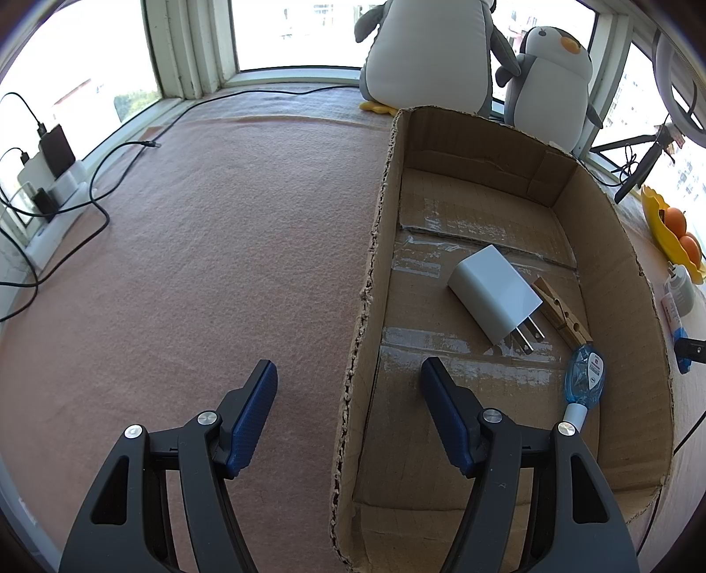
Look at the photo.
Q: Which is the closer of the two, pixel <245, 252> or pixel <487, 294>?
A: pixel <487, 294>
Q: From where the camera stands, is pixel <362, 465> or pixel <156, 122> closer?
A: pixel <362, 465>
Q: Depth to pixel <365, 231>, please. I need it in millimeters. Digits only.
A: 177
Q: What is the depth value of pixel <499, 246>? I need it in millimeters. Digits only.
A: 168
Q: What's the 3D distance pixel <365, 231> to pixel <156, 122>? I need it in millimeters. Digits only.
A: 440
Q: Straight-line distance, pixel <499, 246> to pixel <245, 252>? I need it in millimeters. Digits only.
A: 173
